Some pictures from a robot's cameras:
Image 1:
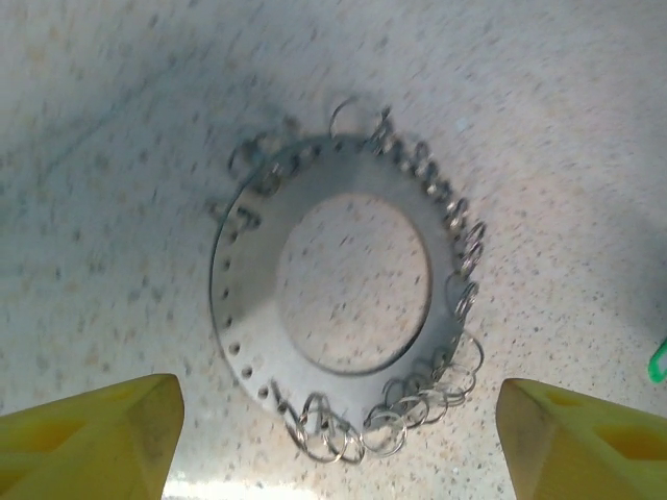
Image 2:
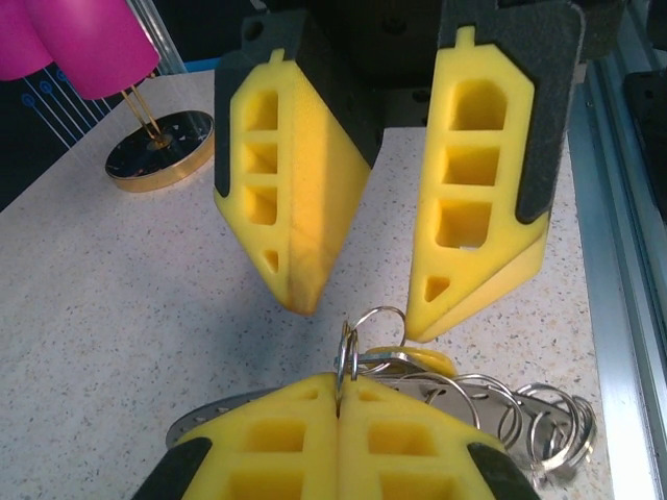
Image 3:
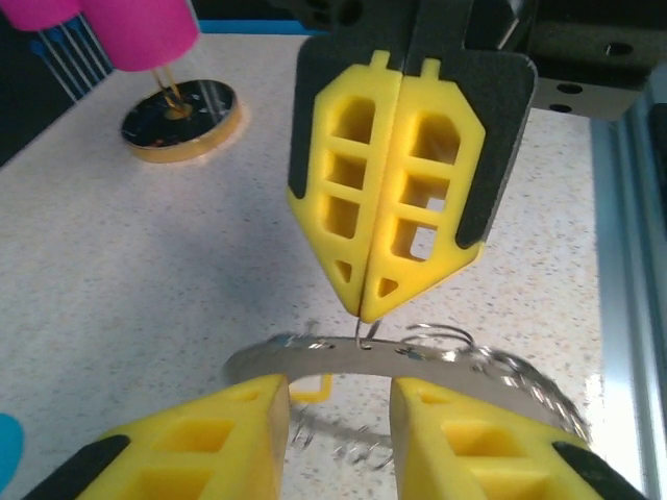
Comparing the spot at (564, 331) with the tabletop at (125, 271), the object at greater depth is the tabletop at (125, 271).
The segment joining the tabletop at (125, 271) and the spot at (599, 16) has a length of four hundred nine millimetres.
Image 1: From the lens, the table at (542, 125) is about two hundred seventy-one millimetres away.
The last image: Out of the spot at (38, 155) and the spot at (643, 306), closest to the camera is the spot at (643, 306).
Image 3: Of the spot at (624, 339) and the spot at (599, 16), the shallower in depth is the spot at (599, 16).
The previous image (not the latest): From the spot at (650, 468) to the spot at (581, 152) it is two hundred seventy-three millimetres.
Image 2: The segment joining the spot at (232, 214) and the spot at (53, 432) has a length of three hundred eight millimetres.
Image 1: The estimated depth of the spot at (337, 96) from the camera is one hundred ninety-four millimetres.
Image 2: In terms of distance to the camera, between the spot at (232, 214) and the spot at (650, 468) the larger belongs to the spot at (650, 468).
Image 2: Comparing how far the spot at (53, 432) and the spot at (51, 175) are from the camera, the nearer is the spot at (53, 432).
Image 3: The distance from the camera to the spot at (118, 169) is four hundred ninety-nine millimetres.
